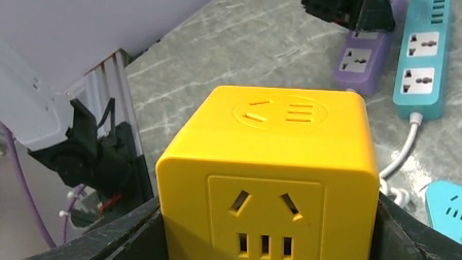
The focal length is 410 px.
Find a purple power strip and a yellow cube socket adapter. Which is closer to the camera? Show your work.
Purple power strip: pixel (365, 51), depth ≈ 48.8 cm
Yellow cube socket adapter: pixel (267, 177), depth ≈ 10.3 cm
Depths: 10.3 < 48.8
Closer to the camera: yellow cube socket adapter
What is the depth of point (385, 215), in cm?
11.0
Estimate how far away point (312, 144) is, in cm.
11.1
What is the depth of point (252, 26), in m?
0.651
